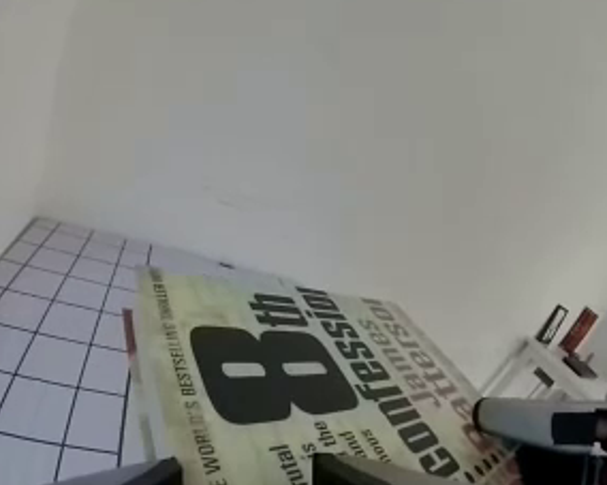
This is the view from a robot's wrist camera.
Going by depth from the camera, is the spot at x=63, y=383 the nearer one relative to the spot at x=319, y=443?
nope
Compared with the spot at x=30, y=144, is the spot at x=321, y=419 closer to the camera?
yep
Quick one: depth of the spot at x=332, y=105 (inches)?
25.1 inches from the camera.
